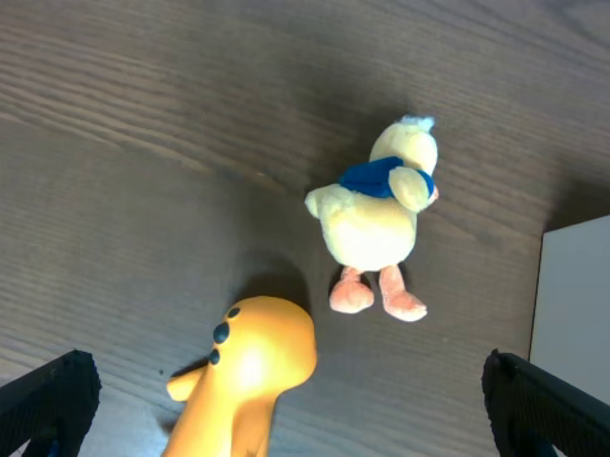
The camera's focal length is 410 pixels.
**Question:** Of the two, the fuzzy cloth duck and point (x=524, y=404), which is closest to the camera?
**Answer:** point (x=524, y=404)

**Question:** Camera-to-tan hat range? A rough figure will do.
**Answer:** not in the image

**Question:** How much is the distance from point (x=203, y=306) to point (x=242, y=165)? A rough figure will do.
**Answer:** 11 cm

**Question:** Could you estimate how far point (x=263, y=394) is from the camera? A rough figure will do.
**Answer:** 24 cm

